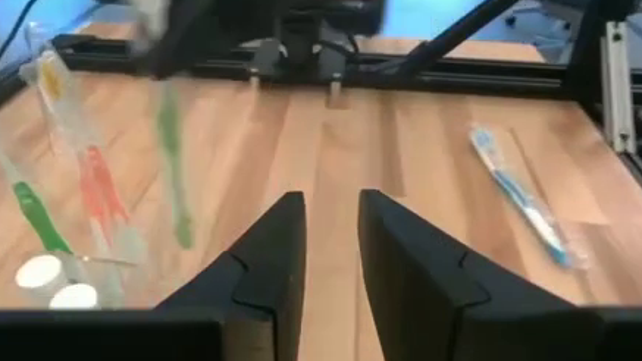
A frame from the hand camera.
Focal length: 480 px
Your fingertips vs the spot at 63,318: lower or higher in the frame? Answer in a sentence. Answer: The fingertips are higher in the frame.
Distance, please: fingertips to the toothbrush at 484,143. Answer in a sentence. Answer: The separation between the fingertips and the toothbrush at 484,143 measures 0.445 metres.
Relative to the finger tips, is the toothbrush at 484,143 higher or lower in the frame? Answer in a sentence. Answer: The toothbrush at 484,143 is higher in the frame.
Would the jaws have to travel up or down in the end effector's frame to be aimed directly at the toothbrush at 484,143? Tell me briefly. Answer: Shift down.
